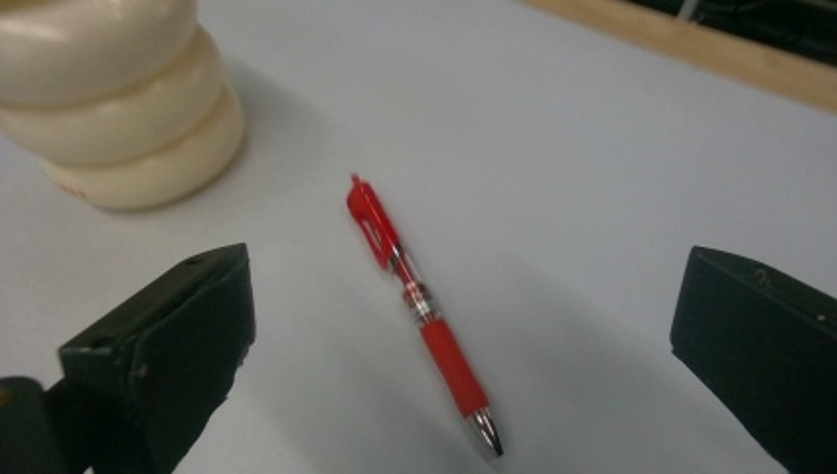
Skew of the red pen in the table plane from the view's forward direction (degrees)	26°
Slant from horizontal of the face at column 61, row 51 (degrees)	69°
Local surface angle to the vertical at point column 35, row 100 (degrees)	14°
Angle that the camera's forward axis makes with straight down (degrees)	36°
